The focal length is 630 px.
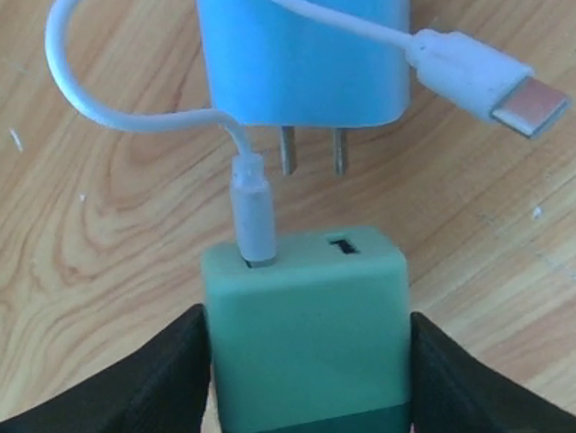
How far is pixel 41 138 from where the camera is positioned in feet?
0.62

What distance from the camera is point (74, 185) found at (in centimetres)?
19.1

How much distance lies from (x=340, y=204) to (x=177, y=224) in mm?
51

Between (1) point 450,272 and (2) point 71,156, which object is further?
(2) point 71,156

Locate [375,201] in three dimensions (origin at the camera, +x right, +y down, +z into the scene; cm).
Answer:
(2.2, -0.4, 15.9)

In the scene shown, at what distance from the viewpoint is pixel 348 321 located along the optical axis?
0.396 ft

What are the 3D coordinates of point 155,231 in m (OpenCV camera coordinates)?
(-0.039, 0.005, 0.188)

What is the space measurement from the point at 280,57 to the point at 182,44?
0.05 m

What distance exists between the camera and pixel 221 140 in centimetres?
16.7

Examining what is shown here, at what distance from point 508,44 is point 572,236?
4.8cm

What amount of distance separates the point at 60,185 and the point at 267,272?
101mm

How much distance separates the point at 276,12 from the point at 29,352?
0.567ft

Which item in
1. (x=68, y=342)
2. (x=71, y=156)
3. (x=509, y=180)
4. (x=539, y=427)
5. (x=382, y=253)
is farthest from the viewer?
(x=68, y=342)

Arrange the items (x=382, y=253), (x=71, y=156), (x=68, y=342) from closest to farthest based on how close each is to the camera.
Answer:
(x=382, y=253), (x=71, y=156), (x=68, y=342)

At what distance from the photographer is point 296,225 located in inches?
6.71

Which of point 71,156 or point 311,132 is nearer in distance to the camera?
point 311,132

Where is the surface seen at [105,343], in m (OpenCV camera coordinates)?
(-0.063, 0.044, 0.217)

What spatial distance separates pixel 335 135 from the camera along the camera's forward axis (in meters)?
0.14

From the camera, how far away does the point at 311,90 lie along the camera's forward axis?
4.84 inches

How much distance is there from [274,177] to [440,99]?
4.8 cm

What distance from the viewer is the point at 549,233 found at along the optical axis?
147 millimetres

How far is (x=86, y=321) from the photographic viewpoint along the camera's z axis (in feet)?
0.71

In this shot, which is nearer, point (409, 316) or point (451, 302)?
point (409, 316)
